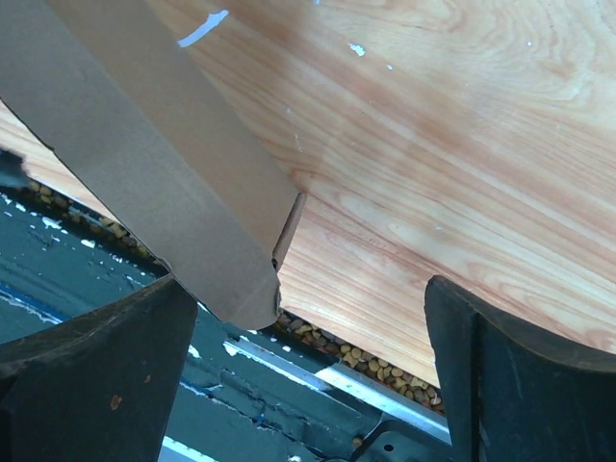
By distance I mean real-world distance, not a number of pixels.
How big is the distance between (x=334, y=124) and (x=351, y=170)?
0.076 ft

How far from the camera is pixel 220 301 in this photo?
0.119 metres

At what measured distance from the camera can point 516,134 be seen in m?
0.178

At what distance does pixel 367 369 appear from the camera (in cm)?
26.3

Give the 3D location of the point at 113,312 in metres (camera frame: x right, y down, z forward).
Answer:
(-0.048, 0.020, 0.103)

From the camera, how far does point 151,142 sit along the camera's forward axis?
0.111 metres

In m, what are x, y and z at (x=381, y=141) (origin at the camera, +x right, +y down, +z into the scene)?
(0.034, -0.041, 0.189)

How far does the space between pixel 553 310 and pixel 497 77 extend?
123 millimetres

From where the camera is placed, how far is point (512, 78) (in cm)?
16.9

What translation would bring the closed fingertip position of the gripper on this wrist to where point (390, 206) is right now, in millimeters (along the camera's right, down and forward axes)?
(40, -29, 51)

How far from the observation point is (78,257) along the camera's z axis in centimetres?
24.5

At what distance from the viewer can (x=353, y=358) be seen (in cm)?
26.1

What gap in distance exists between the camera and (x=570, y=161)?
0.584 feet

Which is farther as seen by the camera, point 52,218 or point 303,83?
point 52,218

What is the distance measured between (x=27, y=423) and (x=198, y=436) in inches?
9.69

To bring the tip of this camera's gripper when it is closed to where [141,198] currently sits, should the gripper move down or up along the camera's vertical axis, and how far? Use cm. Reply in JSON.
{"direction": "up", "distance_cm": 2.6}

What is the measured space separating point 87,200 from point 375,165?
0.156 metres

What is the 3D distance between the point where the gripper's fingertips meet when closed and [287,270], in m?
0.077

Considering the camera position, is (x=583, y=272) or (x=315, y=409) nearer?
(x=583, y=272)

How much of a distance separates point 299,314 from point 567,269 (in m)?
0.141

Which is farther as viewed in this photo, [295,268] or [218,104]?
[295,268]

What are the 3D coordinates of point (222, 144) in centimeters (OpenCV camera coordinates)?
(-3.1, -3.1, 15.2)

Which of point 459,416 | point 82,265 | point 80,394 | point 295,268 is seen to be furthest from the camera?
point 82,265

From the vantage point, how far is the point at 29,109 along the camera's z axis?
10.5cm

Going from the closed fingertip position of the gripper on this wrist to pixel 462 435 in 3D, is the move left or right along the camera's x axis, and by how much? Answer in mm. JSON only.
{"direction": "right", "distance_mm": 39}

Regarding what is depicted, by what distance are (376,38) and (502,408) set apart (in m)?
0.149

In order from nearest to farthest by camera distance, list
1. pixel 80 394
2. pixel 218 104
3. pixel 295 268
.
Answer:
pixel 80 394 < pixel 218 104 < pixel 295 268
